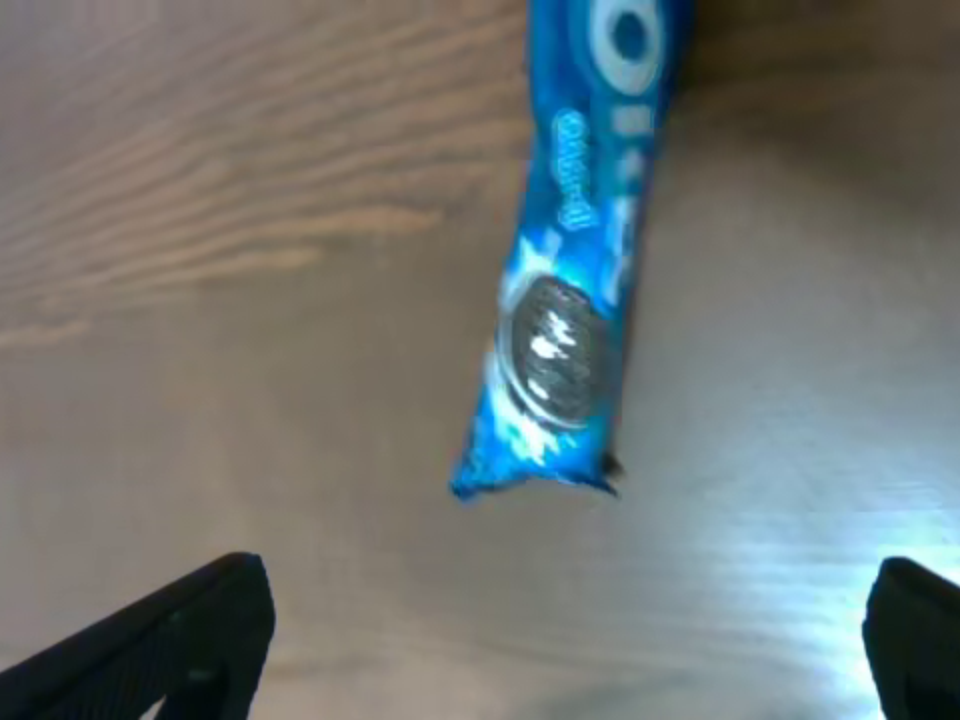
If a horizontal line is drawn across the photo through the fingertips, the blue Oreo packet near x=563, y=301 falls above it.
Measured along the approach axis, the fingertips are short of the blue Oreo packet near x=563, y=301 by 9.9 cm.
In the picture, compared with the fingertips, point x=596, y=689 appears lower.
